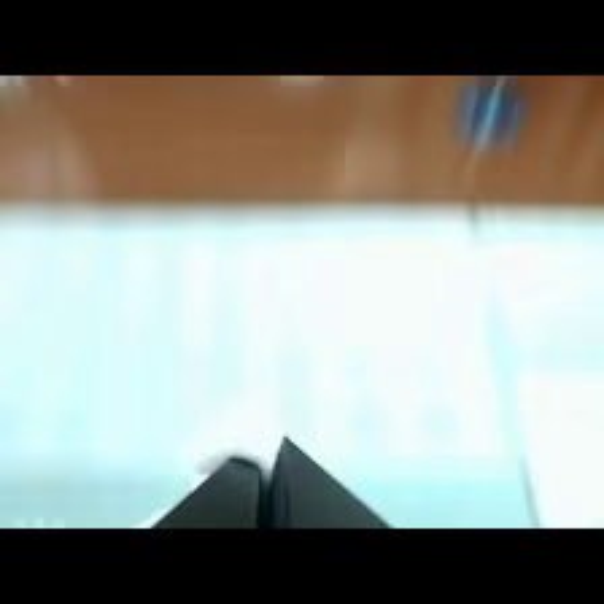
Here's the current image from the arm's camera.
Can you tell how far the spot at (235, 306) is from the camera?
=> 75.6 cm
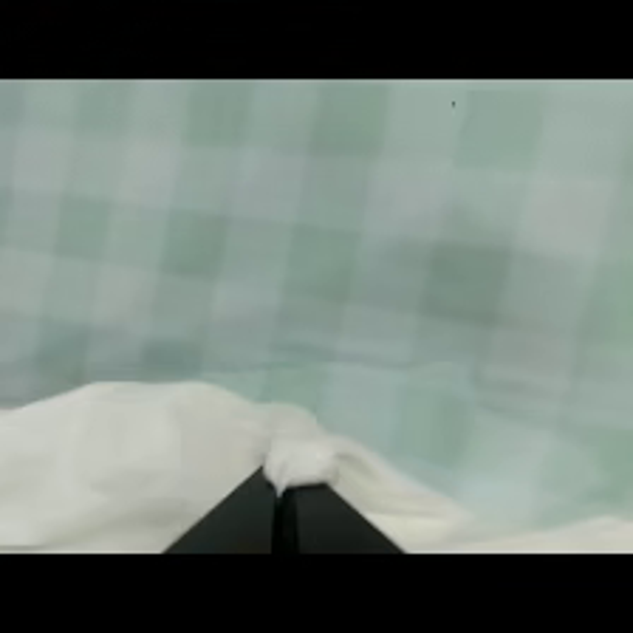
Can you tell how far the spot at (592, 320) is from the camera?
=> 31.3 cm
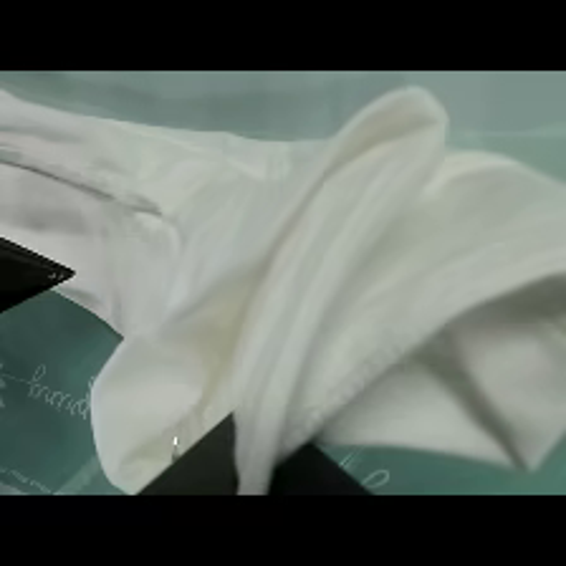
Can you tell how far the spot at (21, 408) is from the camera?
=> 56.8 cm
